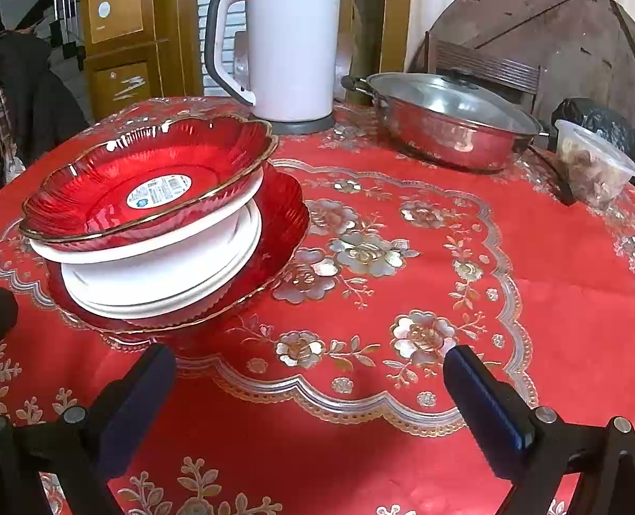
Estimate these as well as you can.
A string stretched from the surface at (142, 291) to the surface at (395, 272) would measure 179 millimetres.
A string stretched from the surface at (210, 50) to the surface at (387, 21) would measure 686 millimetres.
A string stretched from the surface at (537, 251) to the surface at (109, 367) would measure 381 millimetres.
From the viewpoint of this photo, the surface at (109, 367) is 170 millimetres away.
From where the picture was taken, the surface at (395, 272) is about 246 millimetres away.
